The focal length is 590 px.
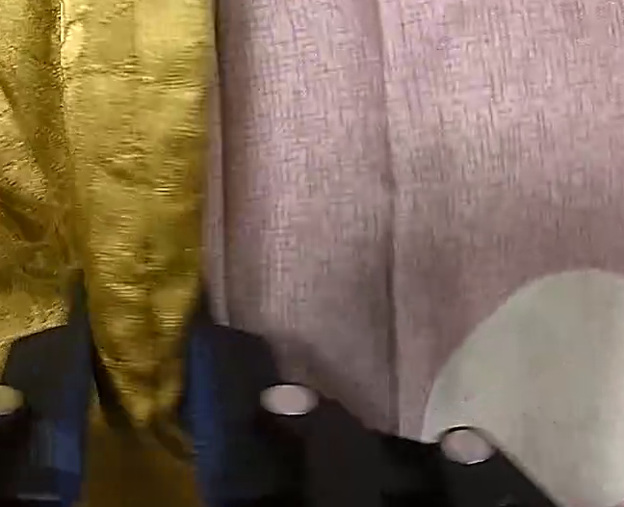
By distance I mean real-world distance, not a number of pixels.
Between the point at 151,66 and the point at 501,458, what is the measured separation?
3.16 inches

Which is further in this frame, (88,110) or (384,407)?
(384,407)

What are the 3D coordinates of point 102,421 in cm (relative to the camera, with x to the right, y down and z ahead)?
(-3.6, 3.2, 10.1)

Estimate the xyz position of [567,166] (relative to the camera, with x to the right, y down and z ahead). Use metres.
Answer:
(0.049, -0.013, 0.103)

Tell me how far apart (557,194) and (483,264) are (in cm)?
1.9

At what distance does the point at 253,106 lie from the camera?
10.1 centimetres

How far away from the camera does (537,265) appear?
0.109m

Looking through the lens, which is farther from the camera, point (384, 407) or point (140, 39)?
point (384, 407)

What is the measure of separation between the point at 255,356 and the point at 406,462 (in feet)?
0.104

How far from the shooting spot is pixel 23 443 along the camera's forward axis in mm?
72

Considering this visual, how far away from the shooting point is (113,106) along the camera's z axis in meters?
0.087

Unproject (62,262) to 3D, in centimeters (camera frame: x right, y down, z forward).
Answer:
(-4.9, 0.3, 11.0)

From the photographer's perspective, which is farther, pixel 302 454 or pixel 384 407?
pixel 384 407

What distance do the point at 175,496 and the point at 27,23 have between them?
0.095 meters

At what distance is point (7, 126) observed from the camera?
3.78 inches

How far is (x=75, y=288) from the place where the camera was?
103mm

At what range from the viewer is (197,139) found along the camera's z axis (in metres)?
0.091

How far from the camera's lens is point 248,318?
11.5 centimetres

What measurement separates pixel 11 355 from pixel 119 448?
0.096 feet

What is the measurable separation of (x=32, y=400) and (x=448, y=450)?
6.1 cm

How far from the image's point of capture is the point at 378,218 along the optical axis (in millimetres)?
108
